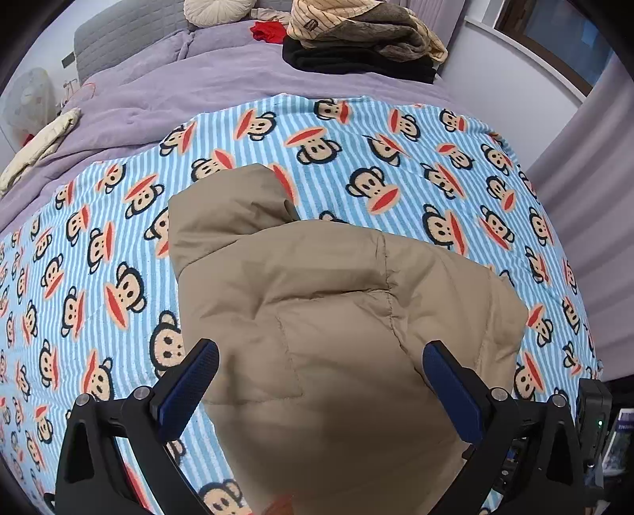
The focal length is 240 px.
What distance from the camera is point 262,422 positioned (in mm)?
122

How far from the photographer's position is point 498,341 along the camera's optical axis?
0.15 m

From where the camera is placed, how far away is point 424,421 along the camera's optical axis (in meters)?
0.12

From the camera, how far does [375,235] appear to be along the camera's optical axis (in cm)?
16.6

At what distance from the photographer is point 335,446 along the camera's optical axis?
0.12 meters

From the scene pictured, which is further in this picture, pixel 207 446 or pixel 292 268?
pixel 207 446

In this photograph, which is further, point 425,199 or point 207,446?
point 425,199

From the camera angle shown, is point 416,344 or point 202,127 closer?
point 416,344

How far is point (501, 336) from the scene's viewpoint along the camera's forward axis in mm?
148

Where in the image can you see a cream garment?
[40, 146]

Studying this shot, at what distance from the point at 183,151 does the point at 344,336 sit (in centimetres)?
39.5

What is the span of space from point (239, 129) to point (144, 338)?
351mm

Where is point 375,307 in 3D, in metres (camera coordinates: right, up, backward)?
(0.035, -0.023, -0.151)

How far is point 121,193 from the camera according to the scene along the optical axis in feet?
0.97

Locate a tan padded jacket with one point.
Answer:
[337,317]

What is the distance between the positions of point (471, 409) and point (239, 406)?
126 mm

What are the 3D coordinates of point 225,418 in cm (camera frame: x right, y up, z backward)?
(-5.9, -9.3, -12.5)

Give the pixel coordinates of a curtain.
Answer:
(586, 197)

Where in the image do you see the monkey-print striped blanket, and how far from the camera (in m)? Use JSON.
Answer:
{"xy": [356, 158], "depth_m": 0.340}

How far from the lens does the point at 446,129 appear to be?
1.335ft

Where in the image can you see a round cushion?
(218,10)

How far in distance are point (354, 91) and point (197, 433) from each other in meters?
0.65
